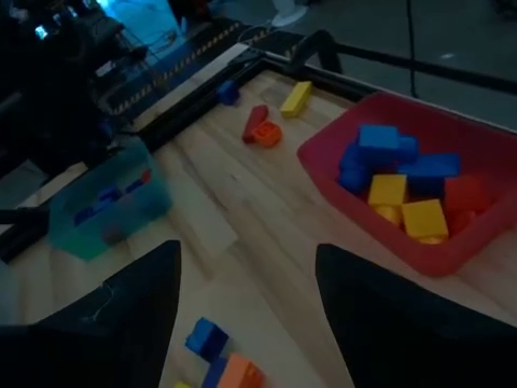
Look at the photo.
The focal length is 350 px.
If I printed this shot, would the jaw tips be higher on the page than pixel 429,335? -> Yep.
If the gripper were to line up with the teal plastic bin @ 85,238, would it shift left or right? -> Left.
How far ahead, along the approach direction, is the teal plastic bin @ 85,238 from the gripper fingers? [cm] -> 35.7 centimeters.
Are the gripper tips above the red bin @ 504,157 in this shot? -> Nope.
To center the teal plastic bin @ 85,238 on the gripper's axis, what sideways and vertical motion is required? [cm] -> Left: 20.5 centimeters / down: 18.0 centimeters.
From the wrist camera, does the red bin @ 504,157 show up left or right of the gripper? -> Right.
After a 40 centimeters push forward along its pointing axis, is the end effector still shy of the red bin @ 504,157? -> Nope.
